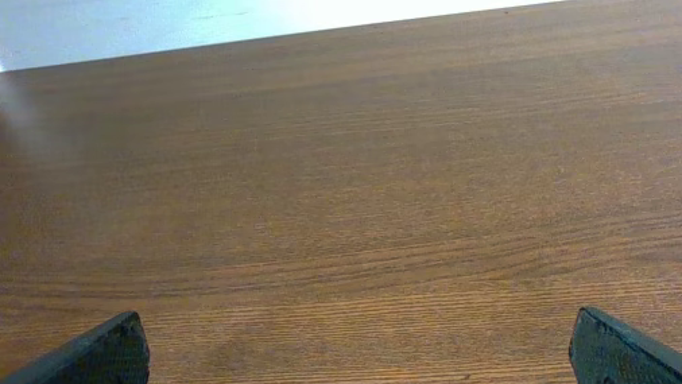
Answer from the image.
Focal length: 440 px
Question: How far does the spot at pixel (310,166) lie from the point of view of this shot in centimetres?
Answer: The spot at pixel (310,166) is at a depth of 38.0 cm.

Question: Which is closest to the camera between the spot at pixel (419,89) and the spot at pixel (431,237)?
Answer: Between the spot at pixel (419,89) and the spot at pixel (431,237), the lens is nearest to the spot at pixel (431,237).

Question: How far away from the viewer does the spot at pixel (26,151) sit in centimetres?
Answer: Relative to the camera, the spot at pixel (26,151) sits at a depth of 47.1 cm.

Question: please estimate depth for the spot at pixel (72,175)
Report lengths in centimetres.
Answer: The estimated depth of the spot at pixel (72,175) from the camera is 42.6 cm.

